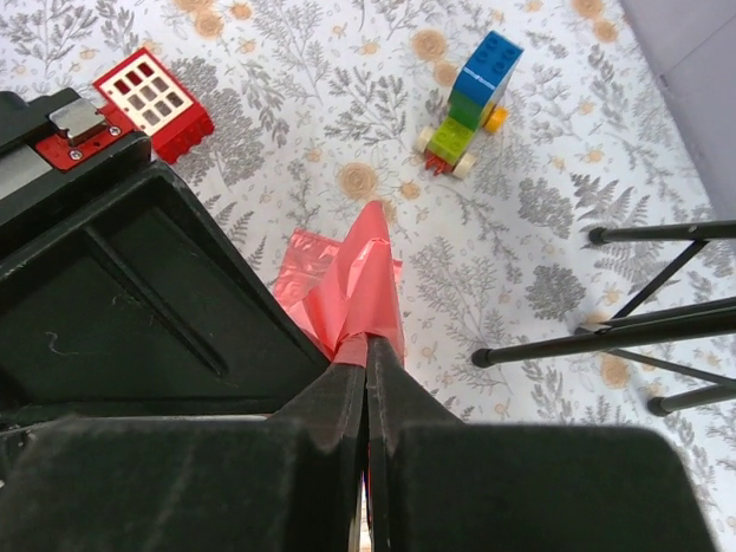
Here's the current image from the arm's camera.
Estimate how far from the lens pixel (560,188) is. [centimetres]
~49.3 cm
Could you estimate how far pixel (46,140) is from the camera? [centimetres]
~9.8 cm
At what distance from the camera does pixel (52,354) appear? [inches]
~4.2 in
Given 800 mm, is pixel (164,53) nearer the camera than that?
Yes
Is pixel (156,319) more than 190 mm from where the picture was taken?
No
